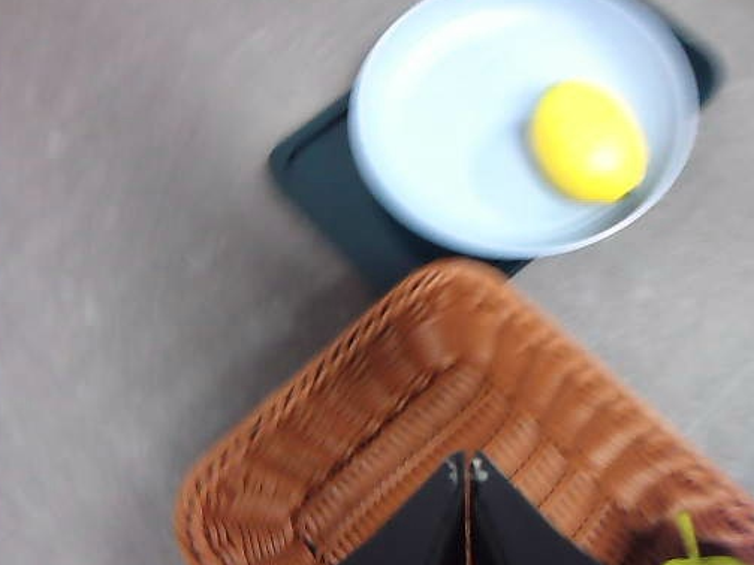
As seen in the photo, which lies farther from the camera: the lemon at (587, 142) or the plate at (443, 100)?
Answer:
plate
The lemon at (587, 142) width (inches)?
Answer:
2.3
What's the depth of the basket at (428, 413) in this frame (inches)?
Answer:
14.8
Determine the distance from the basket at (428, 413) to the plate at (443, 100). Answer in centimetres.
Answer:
20.8
